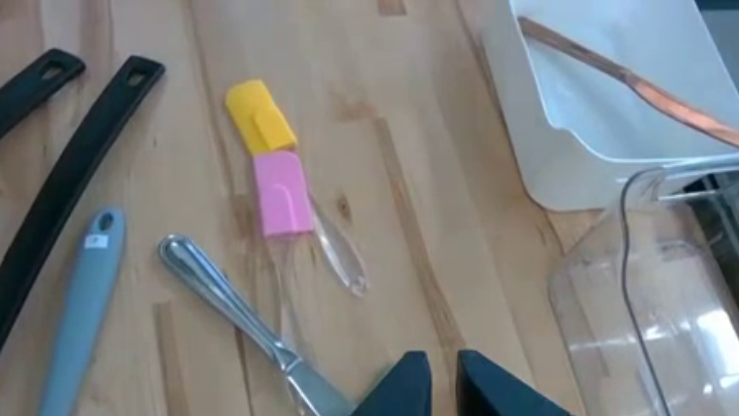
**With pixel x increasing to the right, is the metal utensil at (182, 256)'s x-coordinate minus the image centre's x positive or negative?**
negative

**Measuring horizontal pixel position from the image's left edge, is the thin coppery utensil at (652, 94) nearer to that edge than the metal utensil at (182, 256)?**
no

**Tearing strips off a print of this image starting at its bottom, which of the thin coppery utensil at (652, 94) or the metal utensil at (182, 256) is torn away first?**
the metal utensil

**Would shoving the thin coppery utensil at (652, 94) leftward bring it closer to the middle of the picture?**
yes

